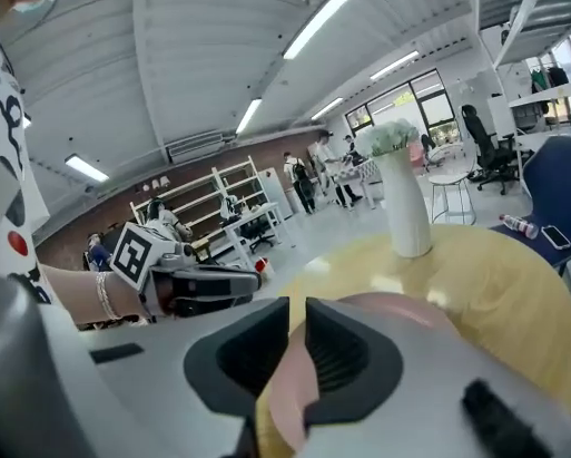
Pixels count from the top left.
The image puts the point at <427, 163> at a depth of 10.5 feet.
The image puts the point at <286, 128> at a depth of 15.1 feet.
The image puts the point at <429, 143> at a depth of 9.8 feet.
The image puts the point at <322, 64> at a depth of 7.4 feet.
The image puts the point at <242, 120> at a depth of 9.7 feet.
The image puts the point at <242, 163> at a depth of 14.4 feet.
